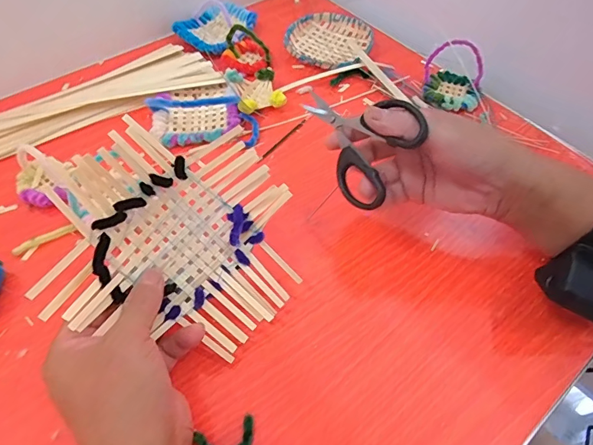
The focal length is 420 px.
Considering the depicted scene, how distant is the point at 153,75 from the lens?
0.504 m

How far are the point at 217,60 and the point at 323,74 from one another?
13.3 centimetres

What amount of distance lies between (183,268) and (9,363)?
0.146 metres

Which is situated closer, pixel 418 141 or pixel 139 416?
pixel 139 416

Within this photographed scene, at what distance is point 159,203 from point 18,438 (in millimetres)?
184

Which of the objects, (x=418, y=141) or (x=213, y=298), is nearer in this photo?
(x=418, y=141)

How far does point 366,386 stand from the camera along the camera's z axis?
0.998ft

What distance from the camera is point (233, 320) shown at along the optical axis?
316 mm

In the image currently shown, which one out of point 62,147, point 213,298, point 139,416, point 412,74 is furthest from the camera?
point 412,74

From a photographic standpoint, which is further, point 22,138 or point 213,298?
point 22,138

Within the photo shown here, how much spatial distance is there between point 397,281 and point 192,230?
6.77 inches

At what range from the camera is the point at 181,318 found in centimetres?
30.4

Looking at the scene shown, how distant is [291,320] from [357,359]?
0.193 feet

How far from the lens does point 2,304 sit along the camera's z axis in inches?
13.81

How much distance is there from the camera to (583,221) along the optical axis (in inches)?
11.32

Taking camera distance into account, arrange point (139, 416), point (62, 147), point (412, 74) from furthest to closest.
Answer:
point (412, 74), point (62, 147), point (139, 416)

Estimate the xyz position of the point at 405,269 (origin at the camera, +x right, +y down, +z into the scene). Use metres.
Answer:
(0.094, 0.041, 0.358)

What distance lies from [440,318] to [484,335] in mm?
35

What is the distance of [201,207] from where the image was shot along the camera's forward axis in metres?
0.316

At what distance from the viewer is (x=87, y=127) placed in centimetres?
46.0

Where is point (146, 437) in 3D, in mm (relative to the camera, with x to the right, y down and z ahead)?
(-77, 111, 223)

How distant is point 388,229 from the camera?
0.380m

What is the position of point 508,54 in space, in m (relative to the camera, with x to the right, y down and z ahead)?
(0.225, -0.179, 0.434)
